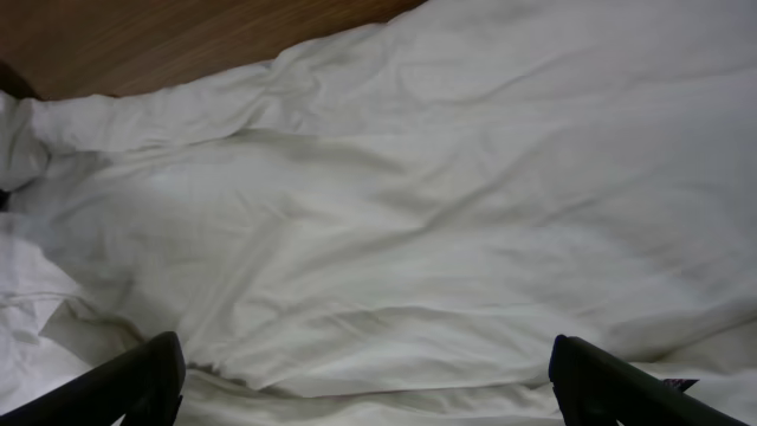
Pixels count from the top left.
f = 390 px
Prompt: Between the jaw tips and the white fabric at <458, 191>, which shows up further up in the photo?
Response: the white fabric at <458, 191>

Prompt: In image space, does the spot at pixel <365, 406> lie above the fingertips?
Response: no

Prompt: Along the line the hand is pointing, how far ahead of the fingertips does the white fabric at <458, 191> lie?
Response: 12.9 cm

